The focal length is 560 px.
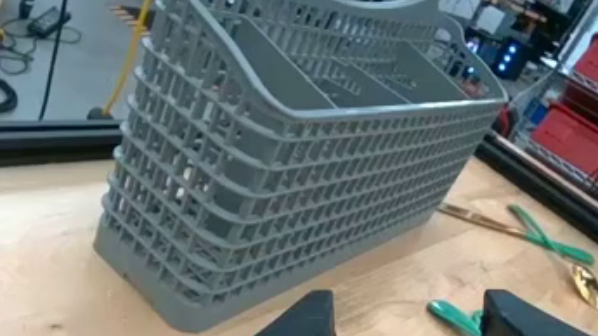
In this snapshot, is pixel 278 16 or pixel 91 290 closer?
pixel 91 290

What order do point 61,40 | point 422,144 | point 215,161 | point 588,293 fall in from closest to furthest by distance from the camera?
point 215,161 → point 422,144 → point 588,293 → point 61,40

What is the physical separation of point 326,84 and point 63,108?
1.989 metres

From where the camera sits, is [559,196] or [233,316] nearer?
[233,316]

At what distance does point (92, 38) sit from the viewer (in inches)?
111.73

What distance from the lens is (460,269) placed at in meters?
0.456

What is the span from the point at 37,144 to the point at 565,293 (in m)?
0.448

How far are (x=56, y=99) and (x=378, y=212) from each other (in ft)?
6.805

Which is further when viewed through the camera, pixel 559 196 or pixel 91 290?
pixel 559 196

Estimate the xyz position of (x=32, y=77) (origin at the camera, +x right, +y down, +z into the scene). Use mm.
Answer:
(-1009, -339, 2285)

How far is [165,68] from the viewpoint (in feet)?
0.842

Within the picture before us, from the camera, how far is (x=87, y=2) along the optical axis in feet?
10.617

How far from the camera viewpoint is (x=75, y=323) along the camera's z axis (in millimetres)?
268

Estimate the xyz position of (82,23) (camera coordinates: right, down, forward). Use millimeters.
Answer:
(-1056, -703, 2959)

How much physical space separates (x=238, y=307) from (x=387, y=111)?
13.4 centimetres

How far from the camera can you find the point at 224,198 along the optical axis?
259 millimetres

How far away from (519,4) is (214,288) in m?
3.165

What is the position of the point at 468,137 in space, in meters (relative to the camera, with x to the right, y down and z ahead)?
(0.137, -0.024, 0.446)

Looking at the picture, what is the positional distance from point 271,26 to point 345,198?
107mm

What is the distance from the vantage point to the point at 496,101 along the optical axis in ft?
1.446

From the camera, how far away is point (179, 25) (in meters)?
0.246

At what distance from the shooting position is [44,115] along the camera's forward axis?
2082 millimetres

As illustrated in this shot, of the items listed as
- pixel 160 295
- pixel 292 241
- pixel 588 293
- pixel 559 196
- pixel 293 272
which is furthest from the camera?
pixel 559 196
